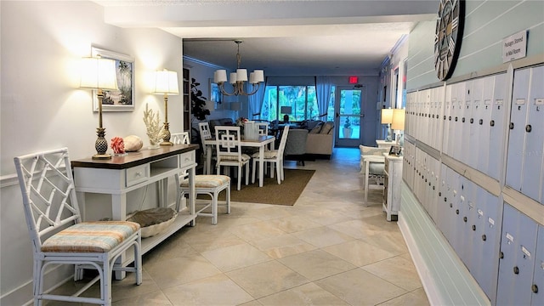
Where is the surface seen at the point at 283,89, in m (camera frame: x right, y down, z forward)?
(0.39, -2.13, 12.95)

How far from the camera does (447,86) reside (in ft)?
7.39

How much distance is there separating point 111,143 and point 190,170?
3.28 feet

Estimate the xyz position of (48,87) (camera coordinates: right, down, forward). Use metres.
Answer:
(-1.49, -0.43, 2.57)

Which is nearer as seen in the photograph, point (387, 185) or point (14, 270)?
point (14, 270)

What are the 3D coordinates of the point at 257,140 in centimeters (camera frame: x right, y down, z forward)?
(-24, -20, 616)

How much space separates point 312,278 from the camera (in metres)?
2.87

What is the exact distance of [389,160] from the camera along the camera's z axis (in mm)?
4297

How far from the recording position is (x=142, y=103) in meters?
3.81

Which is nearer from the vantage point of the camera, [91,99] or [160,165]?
[91,99]

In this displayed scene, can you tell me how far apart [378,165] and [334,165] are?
3.33m

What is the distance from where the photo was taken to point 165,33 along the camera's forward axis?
167 inches

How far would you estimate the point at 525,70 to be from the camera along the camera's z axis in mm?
1266

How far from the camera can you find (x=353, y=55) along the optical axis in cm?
788

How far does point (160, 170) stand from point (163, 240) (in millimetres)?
622

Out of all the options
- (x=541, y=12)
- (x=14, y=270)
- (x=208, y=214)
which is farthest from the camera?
(x=208, y=214)

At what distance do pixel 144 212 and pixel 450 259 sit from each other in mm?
2605

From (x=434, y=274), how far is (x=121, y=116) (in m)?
2.83

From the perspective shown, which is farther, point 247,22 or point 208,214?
point 208,214

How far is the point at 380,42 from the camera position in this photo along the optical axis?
6043 mm

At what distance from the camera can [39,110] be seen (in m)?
2.51

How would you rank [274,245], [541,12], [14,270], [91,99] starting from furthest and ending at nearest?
[274,245], [91,99], [14,270], [541,12]

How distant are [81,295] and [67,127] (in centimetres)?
117
